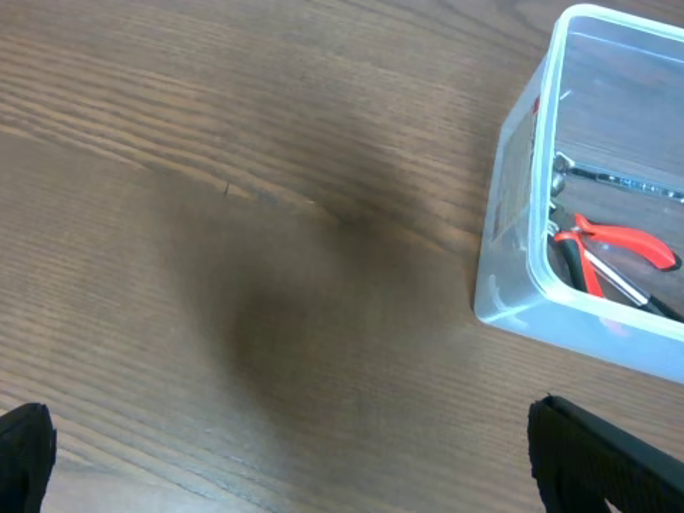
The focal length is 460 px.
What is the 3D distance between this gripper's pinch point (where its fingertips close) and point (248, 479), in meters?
0.182

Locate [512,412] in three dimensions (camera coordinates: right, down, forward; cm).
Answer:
(10.1, 9.3, 28.4)

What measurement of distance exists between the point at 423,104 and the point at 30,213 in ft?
0.936

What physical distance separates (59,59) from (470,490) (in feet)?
1.309

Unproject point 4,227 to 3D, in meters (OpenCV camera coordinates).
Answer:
(-0.213, -0.018, 0.274)

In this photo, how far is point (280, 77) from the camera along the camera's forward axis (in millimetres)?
346

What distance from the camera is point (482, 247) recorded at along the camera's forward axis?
0.315 meters

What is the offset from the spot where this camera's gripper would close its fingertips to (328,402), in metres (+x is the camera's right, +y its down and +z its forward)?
(0.000, 0.051, 0.174)

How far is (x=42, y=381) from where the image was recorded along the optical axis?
0.247 meters

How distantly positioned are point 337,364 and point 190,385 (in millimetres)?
87

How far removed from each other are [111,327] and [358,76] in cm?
25.1

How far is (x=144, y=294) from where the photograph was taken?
27.4 cm

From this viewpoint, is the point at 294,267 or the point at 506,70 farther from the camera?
the point at 506,70

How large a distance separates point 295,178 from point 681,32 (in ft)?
0.790

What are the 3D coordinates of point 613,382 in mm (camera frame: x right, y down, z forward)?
(169, 79, 301)

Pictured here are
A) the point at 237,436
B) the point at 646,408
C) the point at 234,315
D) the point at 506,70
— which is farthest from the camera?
the point at 506,70

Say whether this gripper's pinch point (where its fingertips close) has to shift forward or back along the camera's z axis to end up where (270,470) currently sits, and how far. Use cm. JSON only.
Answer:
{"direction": "forward", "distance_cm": 15.7}

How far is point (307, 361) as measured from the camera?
275 mm

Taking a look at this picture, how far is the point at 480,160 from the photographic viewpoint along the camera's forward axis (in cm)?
34.7

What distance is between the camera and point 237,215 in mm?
301

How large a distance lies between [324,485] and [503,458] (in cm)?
10.6

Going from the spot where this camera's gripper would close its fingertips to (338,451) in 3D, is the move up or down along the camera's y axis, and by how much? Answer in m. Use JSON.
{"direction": "down", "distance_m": 0.076}

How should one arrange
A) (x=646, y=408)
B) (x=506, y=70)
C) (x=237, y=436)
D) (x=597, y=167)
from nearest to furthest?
1. (x=237, y=436)
2. (x=646, y=408)
3. (x=597, y=167)
4. (x=506, y=70)

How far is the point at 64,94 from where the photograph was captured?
1.028 ft

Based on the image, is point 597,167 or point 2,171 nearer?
point 2,171

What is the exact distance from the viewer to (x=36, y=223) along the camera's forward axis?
0.278 metres

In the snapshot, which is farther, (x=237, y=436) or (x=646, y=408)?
(x=646, y=408)
